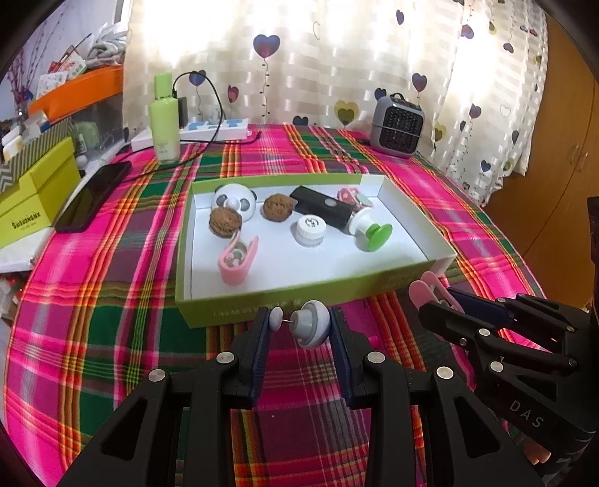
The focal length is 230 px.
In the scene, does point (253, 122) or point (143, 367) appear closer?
point (143, 367)

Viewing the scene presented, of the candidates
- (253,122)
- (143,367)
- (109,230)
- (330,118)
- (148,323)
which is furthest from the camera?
(330,118)

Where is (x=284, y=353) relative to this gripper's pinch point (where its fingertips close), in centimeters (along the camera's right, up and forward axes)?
(-1.0, -3.2, 1.7)

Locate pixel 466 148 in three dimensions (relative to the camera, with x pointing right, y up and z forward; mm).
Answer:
(682, 435, 682)

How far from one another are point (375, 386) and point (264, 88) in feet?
1.98

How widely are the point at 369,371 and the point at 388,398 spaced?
0.65 inches

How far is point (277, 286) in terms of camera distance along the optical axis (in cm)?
18.3

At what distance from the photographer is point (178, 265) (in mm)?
139

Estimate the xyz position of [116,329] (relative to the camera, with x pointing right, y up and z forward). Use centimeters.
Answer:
(-14.4, -5.8, 13.2)

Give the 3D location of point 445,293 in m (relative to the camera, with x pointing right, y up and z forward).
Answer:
(0.100, -0.026, 0.133)

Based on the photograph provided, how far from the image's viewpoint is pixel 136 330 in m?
0.14

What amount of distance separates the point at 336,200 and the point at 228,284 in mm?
141

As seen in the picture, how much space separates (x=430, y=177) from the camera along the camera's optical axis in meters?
0.41

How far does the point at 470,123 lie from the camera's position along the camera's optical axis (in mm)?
608

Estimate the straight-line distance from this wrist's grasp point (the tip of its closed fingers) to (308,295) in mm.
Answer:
24

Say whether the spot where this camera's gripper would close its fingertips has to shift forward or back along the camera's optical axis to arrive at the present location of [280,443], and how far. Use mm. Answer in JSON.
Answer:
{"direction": "back", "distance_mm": 27}

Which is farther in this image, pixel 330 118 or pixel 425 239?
pixel 330 118

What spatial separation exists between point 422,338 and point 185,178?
0.34 m

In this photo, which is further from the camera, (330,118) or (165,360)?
(330,118)

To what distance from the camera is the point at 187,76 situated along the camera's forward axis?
39.6 centimetres

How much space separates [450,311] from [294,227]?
0.17 metres

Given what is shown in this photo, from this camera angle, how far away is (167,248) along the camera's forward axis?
194 mm

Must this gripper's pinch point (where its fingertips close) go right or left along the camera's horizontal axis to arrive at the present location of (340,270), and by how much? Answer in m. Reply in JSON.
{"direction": "right", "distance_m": 0.037}

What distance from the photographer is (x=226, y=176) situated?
0.962 ft

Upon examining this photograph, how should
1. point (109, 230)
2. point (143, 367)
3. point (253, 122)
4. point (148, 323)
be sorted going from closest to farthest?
point (143, 367) < point (148, 323) < point (109, 230) < point (253, 122)

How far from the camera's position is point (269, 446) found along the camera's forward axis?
10.2cm

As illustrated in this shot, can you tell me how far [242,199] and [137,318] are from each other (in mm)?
148
